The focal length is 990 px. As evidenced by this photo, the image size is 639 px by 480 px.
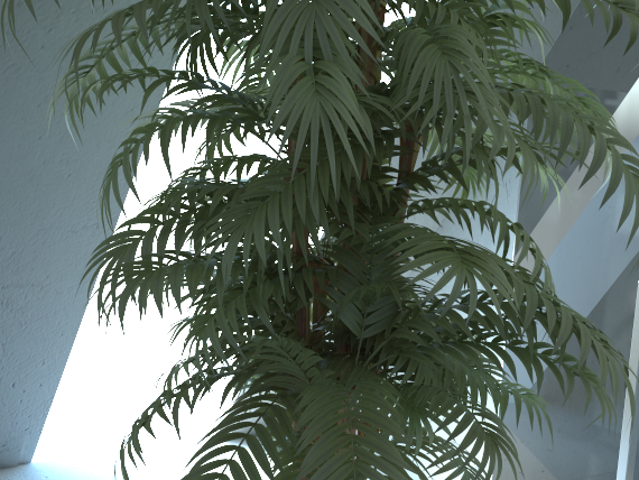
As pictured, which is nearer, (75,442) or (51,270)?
(51,270)

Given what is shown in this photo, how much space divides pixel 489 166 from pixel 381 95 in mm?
240

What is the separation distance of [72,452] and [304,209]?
237cm

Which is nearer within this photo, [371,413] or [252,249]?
[371,413]

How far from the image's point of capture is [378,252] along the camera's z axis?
5.18 feet

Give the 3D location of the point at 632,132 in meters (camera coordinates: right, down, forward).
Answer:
(0.83, -0.28, 2.59)

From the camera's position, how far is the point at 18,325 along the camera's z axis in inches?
112

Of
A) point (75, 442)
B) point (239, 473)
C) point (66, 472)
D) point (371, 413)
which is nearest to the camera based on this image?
point (371, 413)

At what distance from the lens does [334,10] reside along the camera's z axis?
1221mm

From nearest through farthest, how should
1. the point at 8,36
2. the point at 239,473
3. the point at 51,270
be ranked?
the point at 239,473, the point at 8,36, the point at 51,270

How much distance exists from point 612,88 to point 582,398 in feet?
2.83

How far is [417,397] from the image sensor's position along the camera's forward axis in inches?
56.4

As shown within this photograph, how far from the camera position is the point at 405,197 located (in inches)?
62.7

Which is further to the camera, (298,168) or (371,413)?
(298,168)

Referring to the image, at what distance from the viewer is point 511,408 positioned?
2.98 m

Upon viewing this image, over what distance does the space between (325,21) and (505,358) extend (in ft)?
1.80

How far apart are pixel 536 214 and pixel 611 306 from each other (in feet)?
1.26

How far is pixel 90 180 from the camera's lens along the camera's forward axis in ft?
8.35

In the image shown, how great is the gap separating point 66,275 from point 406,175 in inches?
57.1

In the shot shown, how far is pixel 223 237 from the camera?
1358 mm

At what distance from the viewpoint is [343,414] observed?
51.5 inches

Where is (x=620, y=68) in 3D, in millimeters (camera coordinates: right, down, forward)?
(808, -459, 2625)

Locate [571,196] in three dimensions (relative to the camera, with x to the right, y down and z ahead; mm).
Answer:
(712, -122, 2775)
